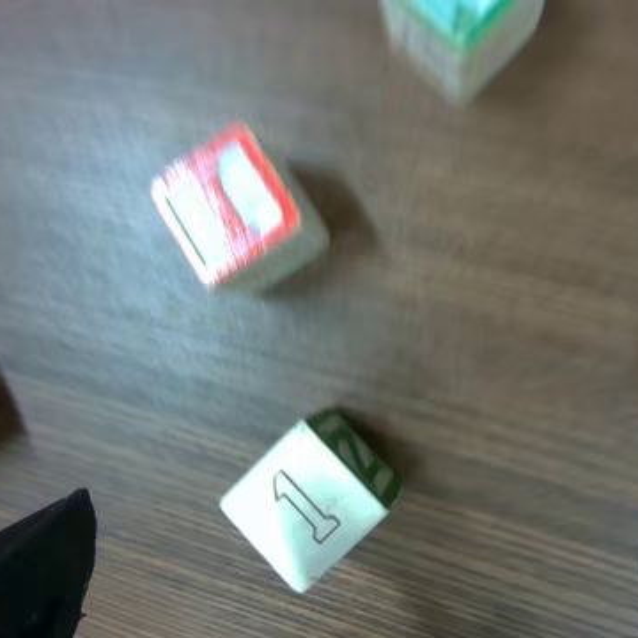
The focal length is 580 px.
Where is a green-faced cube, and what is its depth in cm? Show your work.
Pixel: (309, 502)
Endpoints: (271, 450), (355, 543)
Size in pixels = √((355 − 271)² + (543 − 450)²) = 125 px
Physical size ≈ 2.9 cm
Depth = focal length × physical size / size in pixels = 580 × 2.9 / 125 = 13.5 cm
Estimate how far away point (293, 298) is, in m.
0.17
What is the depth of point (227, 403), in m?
0.17
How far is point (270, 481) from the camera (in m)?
0.14
